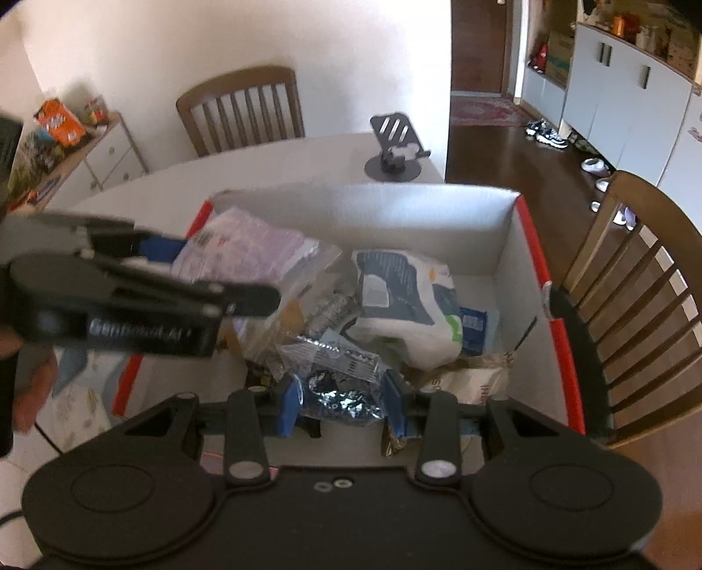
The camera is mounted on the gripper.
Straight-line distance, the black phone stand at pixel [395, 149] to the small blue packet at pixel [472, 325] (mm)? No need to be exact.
About 251 mm
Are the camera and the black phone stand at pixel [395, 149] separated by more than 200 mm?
Yes
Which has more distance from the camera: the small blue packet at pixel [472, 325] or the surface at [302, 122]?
The surface at [302, 122]
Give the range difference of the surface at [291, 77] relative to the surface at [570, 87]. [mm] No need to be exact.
About -585 mm
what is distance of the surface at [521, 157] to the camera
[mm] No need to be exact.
About 1741 mm
